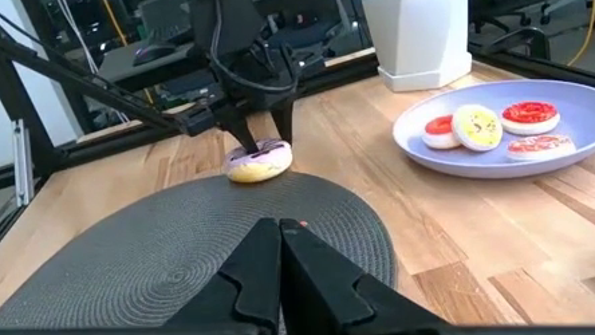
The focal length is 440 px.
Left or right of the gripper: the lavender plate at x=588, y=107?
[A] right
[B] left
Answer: [A]
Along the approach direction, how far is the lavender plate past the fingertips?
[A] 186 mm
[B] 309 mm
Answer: [B]
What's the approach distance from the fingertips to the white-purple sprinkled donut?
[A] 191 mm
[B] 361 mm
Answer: [B]
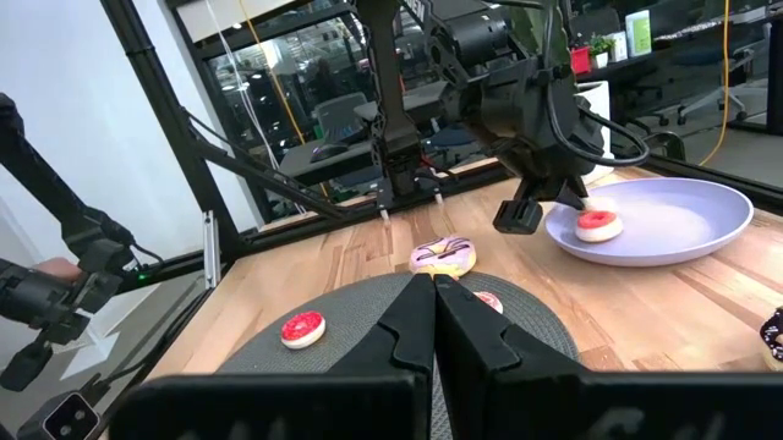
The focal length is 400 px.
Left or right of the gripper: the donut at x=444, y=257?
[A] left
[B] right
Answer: [B]
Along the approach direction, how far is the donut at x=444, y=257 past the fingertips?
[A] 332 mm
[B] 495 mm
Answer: [A]
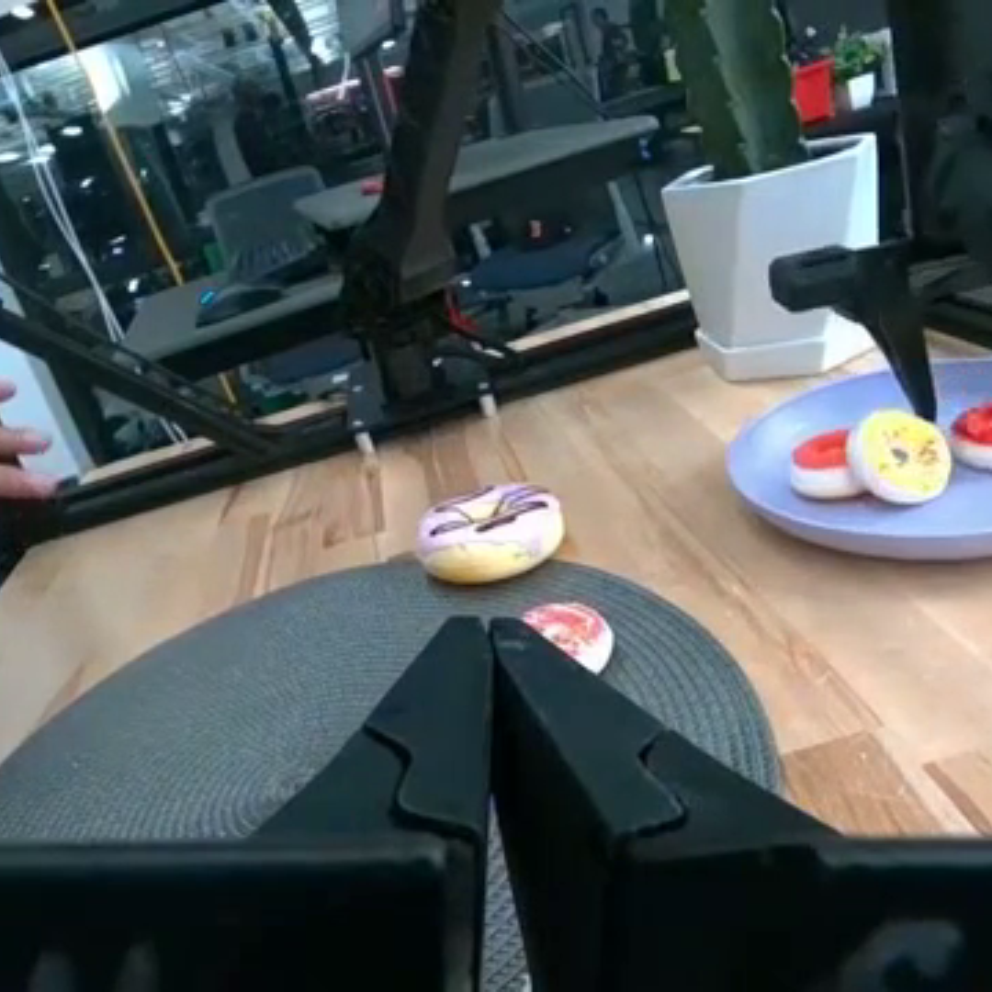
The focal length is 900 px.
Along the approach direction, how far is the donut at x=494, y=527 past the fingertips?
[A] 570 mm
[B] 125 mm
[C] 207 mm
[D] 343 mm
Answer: [D]
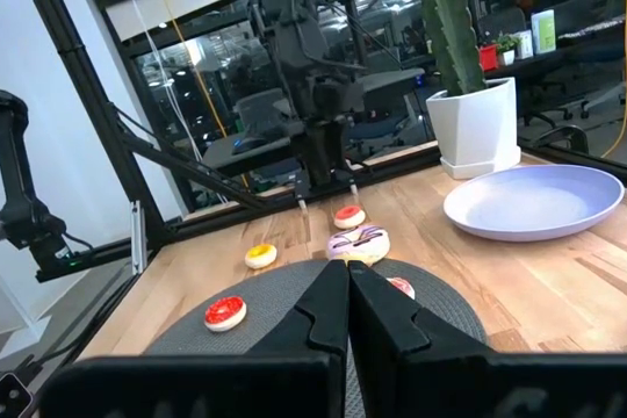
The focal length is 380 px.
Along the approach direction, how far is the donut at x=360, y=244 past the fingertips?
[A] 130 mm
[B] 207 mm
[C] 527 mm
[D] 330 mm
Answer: [D]
